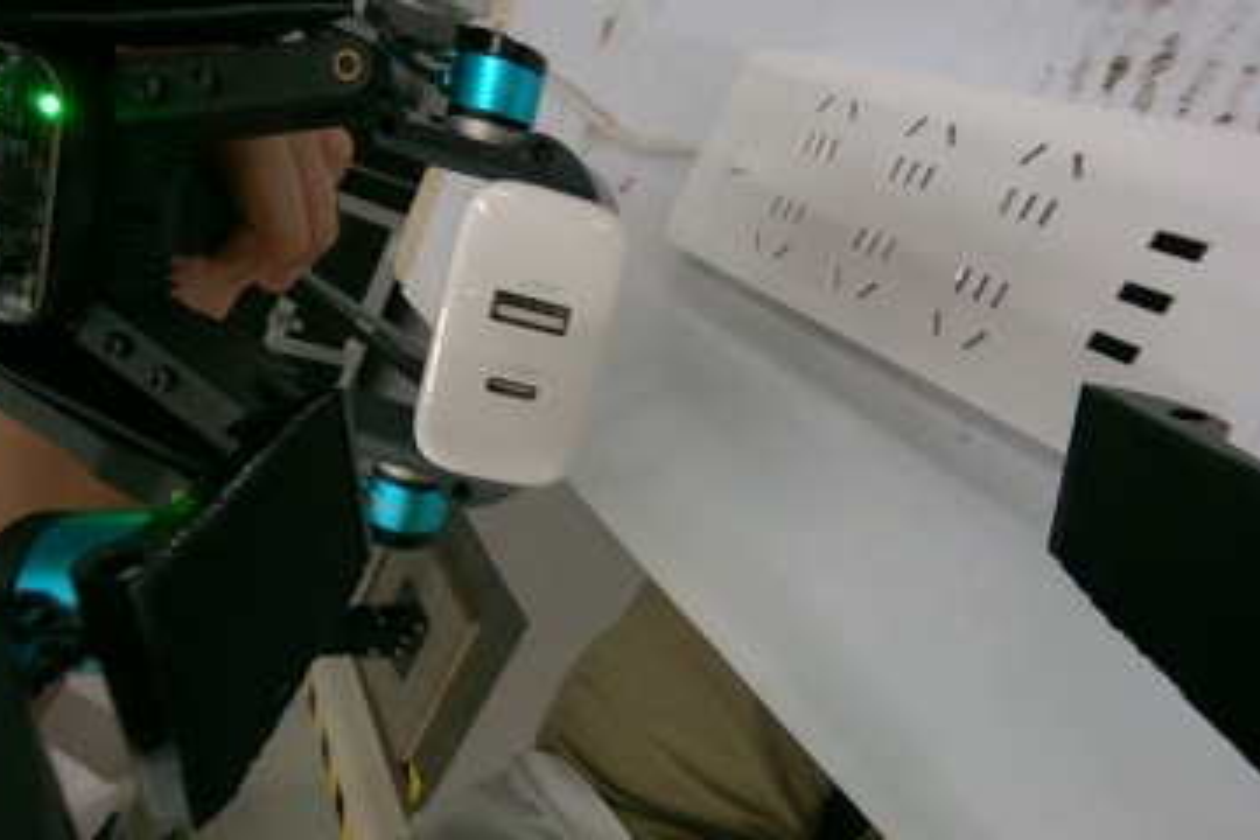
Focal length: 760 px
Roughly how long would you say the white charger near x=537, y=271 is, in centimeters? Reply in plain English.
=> Best guess, 5 cm.
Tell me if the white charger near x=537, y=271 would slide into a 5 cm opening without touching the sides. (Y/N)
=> Y
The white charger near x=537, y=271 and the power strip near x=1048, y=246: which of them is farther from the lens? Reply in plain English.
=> Farther: the power strip
